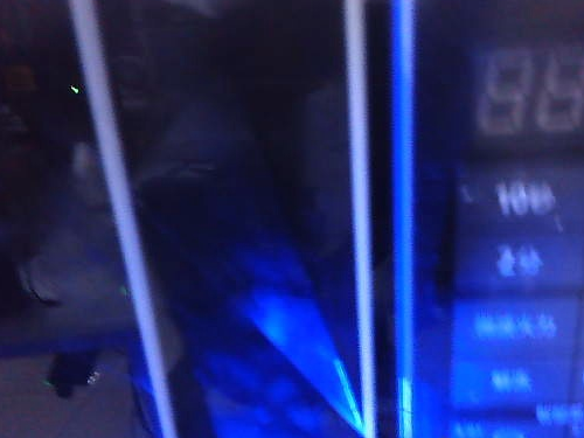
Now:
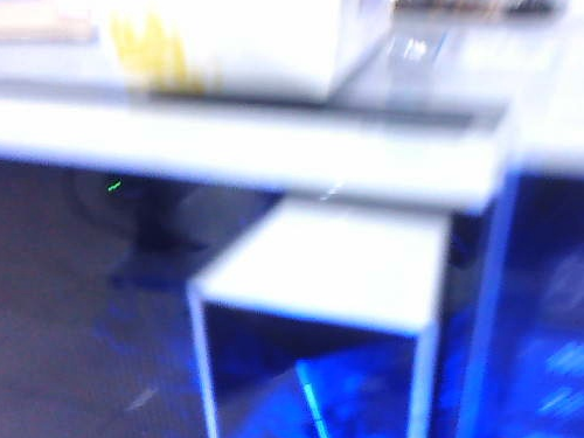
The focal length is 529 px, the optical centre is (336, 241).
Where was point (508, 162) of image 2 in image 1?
out of view
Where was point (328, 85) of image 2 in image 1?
out of view
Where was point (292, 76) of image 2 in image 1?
out of view
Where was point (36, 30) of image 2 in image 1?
out of view
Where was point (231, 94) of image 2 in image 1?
out of view
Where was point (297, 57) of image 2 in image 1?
out of view
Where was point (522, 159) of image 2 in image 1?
out of view
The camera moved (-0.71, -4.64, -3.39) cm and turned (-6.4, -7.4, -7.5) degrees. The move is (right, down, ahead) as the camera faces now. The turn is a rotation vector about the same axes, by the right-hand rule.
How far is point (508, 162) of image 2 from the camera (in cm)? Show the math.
Same point in image 1: out of view, so can't triangulate
Depth: about 12.0 cm
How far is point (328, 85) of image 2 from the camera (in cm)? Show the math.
Same point in image 1: out of view, so can't triangulate
Depth: about 13.9 cm
